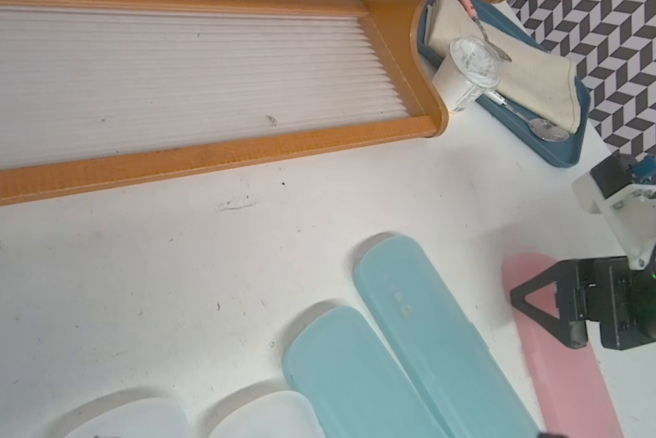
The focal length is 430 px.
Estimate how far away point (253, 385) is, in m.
0.30
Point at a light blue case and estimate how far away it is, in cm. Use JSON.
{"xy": [434, 338], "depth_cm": 35.6}
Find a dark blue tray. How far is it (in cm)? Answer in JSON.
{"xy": [562, 154], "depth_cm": 58.6}
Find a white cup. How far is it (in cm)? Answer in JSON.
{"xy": [469, 74], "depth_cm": 49.0}
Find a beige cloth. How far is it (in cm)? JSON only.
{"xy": [536, 79], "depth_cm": 62.5}
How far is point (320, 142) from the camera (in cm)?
39.7
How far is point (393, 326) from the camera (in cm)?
35.0
